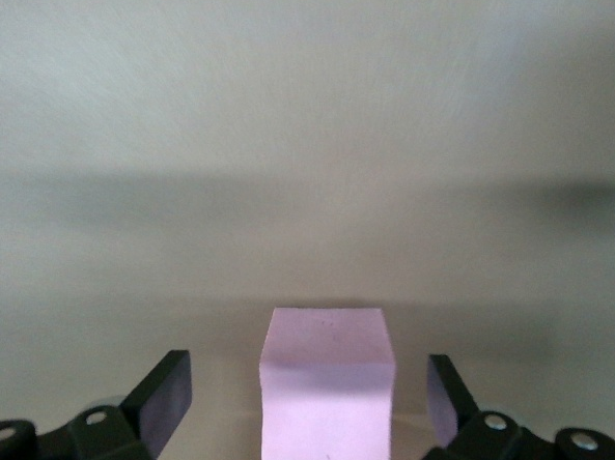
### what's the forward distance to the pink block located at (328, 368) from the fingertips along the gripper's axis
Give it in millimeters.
Approximately 20 millimeters.

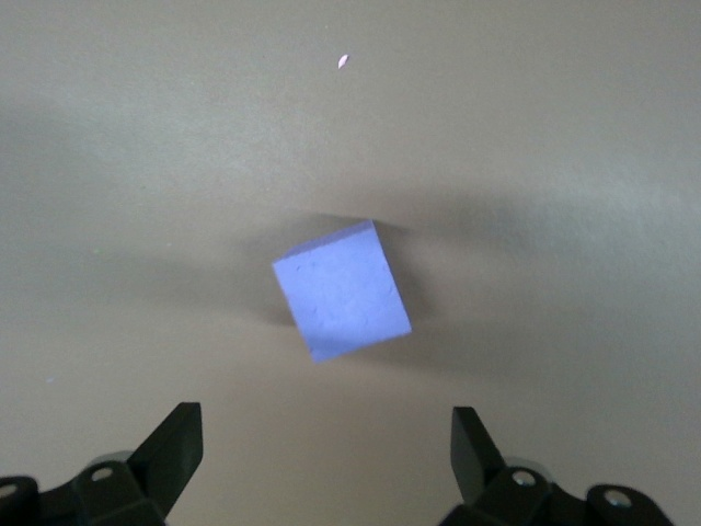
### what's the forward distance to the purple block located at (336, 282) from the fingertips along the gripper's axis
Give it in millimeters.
Approximately 74 millimeters.

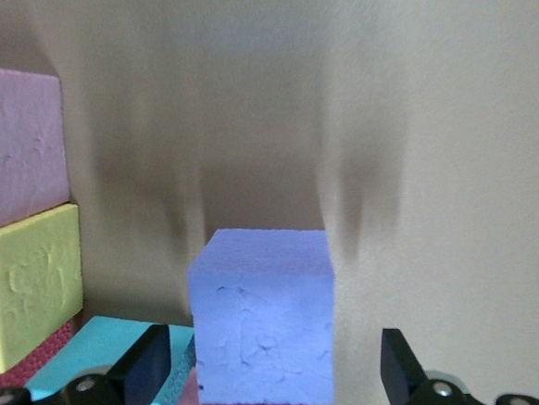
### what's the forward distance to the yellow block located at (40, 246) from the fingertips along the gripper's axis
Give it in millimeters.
Approximately 8 millimeters.

